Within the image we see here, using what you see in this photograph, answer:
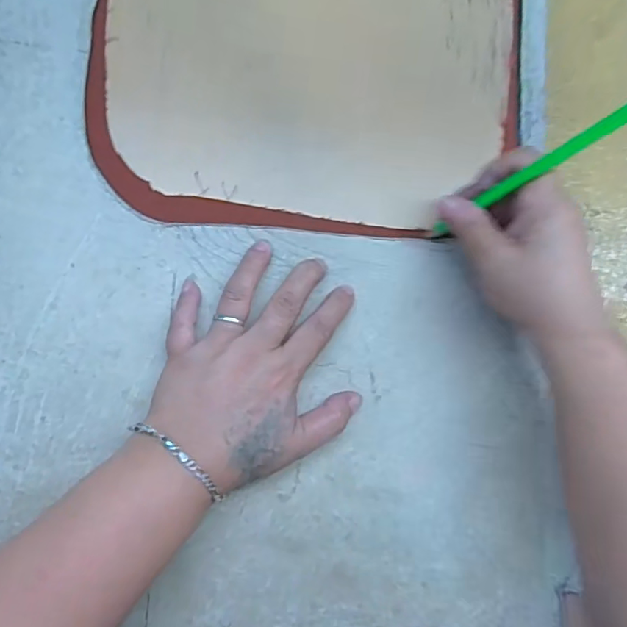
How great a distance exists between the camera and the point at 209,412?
0.275 metres

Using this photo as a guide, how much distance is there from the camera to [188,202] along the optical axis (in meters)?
0.327

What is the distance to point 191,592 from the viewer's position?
293 mm

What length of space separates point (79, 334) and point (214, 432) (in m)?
0.104

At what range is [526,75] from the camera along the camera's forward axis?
38.2 cm

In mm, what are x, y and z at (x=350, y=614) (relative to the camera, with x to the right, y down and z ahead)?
(21, 180, 305)

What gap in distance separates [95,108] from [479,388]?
0.295 m

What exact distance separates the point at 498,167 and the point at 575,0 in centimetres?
18.3

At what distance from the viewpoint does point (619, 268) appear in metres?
0.371

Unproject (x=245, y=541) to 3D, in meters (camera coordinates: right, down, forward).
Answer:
(-0.041, 0.135, 0.302)

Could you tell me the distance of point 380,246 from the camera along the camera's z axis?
1.126 ft

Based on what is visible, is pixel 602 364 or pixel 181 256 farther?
pixel 181 256

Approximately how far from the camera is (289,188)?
0.340 m

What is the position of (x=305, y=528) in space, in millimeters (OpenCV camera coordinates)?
(-6, 130, 309)

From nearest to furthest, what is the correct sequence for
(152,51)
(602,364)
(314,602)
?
(602,364) < (314,602) < (152,51)

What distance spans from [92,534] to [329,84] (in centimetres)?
29.9

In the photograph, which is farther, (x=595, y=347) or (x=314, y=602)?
(x=314, y=602)

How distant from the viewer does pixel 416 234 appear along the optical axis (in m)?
0.347

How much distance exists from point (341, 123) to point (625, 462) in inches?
10.00

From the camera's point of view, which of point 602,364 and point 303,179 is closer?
point 602,364

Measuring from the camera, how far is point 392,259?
1.126 feet

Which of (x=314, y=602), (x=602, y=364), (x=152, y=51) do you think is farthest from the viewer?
(x=152, y=51)

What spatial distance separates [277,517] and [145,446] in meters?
0.094
